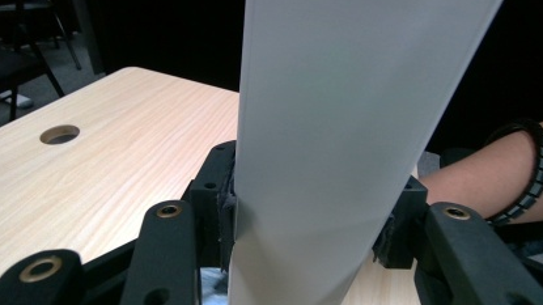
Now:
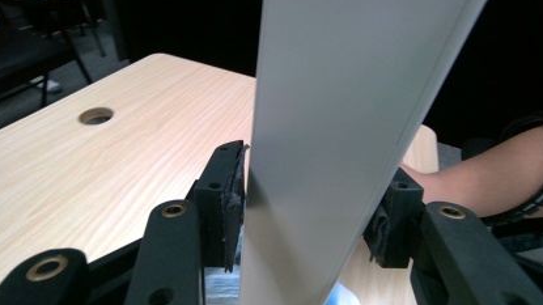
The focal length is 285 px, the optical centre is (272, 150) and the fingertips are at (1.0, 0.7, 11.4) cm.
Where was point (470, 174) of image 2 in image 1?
[453, 179]
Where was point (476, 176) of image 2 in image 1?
[460, 180]
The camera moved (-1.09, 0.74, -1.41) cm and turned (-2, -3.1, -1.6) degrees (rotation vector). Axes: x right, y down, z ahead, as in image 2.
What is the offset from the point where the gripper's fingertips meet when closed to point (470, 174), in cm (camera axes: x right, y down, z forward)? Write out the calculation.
In image 1: (453, 179)
Lens distortion: small
With the camera's turn undone = (453, 179) rotated by (2, 3.1, 1.6) degrees = (474, 175)
Shift in x = 474 − 470 = 4 px, too small to triangulate
Depth by eye ≈ 28.4 cm
Right of the camera ≈ 20.0 cm
Down from the camera ≈ 2.4 cm
Offset = (right, down, depth) − fingertips = (20.0, 2.4, 28.4) − (1.0, 0.7, 11.4) = (19.0, 1.7, 17.0) cm
Between the fingers? no
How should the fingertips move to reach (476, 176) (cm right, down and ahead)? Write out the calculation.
In image 1: (460, 180)
Lens distortion: small
With the camera's turn undone = (460, 180) rotated by (2, 3.1, 1.6) degrees = (481, 177)
Shift in x = 481 − 476 = 5 px, too small to triangulate
Depth by eye ≈ 28.2 cm
Right of the camera ≈ 20.5 cm
Down from the camera ≈ 2.5 cm
Offset = (right, down, depth) − fingertips = (20.5, 2.5, 28.2) − (1.0, 0.7, 11.4) = (19.5, 1.8, 16.8) cm
Between the fingers? no
